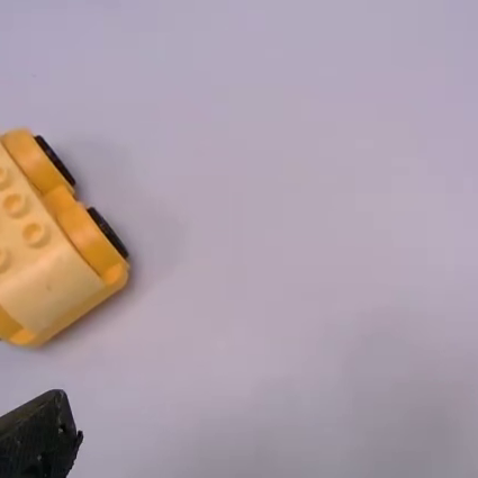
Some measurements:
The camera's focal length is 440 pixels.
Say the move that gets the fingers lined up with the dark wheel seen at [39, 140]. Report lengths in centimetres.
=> left by 10.8 centimetres, up by 3.4 centimetres
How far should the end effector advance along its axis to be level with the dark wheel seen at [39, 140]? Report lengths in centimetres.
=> 12.2 centimetres
